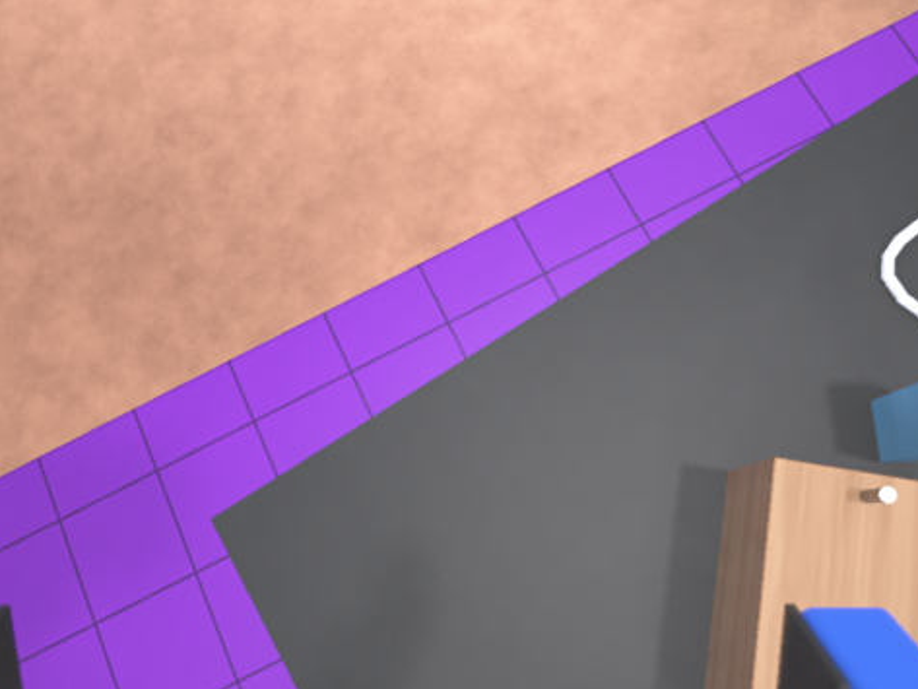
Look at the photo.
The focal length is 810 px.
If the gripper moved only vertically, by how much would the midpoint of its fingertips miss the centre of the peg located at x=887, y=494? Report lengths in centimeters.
12.5 centimetres
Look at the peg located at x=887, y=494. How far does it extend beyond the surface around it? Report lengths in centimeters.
1.8 centimetres
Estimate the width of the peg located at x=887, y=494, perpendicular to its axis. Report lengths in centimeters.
0.4 centimetres
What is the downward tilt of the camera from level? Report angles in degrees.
76 degrees
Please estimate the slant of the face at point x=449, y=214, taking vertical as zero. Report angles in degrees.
90 degrees
